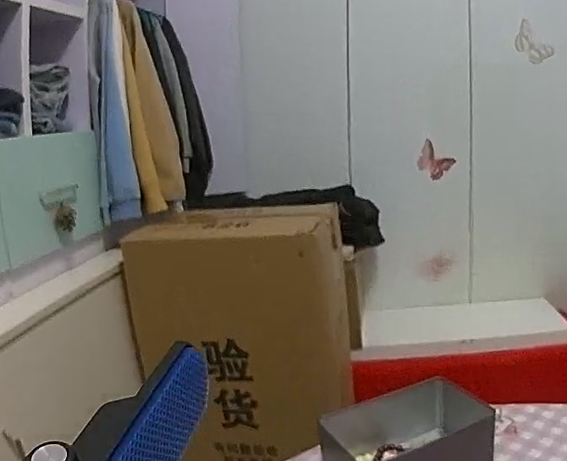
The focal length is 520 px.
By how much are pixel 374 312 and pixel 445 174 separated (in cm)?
52.1

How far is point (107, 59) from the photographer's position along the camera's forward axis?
119.4cm

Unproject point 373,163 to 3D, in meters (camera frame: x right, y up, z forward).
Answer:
(0.292, 0.217, 1.684)

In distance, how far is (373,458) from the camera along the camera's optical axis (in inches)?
19.06

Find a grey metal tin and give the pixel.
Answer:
(409, 448)

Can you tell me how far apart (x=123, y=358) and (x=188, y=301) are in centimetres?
20.9

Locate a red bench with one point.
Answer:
[466,374]

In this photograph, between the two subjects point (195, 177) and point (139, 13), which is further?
point (195, 177)

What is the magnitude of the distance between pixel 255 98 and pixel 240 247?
816 mm

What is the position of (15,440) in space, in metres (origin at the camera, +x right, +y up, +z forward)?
(-0.447, -0.331, 0.718)

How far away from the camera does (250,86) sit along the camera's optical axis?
1.699m

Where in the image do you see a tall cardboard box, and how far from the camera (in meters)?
(237,315), 1.076 meters

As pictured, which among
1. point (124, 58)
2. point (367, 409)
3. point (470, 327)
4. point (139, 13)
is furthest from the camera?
point (470, 327)

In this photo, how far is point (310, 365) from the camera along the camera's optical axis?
3.529 feet

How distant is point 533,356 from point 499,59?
0.949 meters

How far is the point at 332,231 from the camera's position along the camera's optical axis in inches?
46.92

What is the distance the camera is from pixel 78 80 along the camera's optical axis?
118.8 centimetres

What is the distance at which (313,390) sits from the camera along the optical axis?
3.573 ft

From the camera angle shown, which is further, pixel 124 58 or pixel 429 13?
pixel 429 13

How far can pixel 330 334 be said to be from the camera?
3.556 feet
